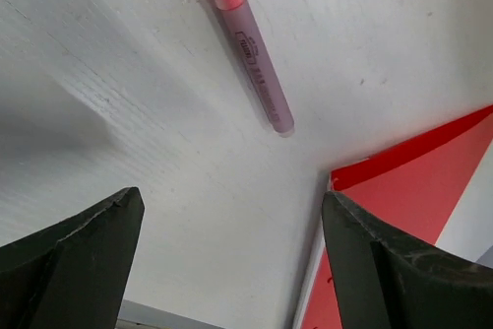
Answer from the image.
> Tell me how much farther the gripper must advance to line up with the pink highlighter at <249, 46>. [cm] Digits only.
5.0
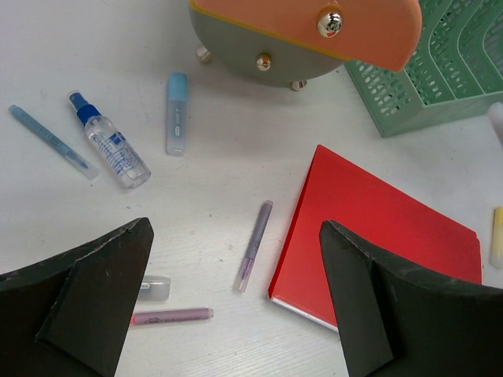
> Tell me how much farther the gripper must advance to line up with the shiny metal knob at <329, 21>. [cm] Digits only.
18.5
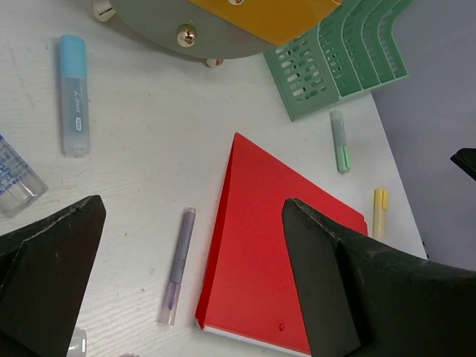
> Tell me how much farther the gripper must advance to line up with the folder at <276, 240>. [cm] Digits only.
11.7
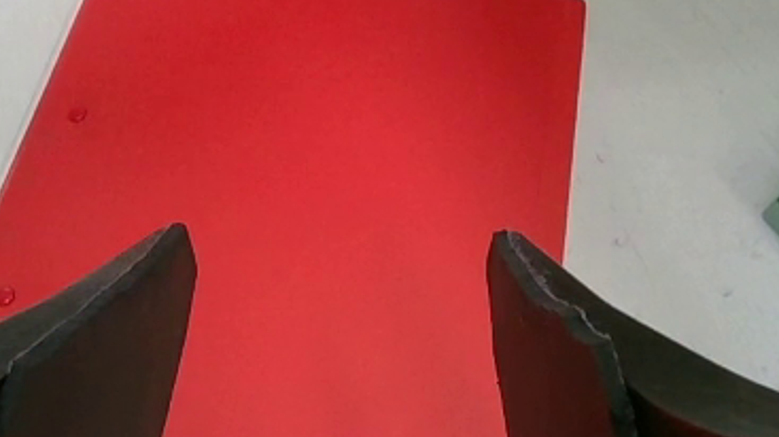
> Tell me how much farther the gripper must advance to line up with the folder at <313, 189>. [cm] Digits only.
13.7
